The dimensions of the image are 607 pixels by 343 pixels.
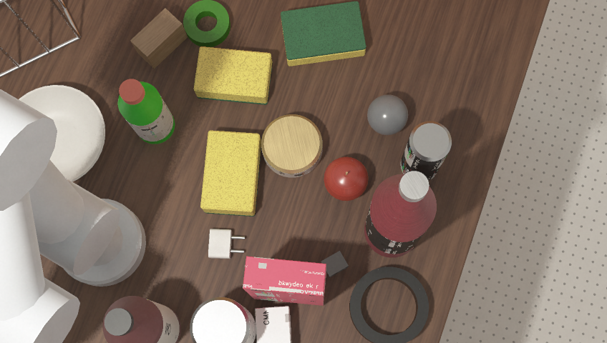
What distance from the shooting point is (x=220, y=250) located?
1.146 m

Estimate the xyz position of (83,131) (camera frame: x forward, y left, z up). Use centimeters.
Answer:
(120.1, 31.5, 5.8)

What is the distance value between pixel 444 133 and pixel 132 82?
396mm

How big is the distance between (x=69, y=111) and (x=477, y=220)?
597 millimetres

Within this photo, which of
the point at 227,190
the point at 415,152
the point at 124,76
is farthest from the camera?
the point at 124,76

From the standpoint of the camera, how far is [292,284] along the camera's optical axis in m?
0.983

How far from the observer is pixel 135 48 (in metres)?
1.202

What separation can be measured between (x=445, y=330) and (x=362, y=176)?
2.568 feet

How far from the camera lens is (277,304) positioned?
1.143 meters

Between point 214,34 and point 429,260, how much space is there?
44.4 cm

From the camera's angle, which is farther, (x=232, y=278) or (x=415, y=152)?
(x=232, y=278)

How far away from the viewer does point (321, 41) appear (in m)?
1.194

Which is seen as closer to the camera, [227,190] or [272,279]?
[272,279]

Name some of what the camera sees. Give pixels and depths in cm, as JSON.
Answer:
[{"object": "charger", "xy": [222, 244], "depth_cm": 114.8}, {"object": "can", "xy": [292, 146], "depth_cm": 115.7}]

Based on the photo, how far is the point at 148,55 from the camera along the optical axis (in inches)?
46.30

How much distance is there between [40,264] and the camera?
0.824m

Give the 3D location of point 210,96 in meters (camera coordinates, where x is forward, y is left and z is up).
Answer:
(1.196, 0.132, 0.107)

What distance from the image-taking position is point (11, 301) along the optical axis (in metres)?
0.804
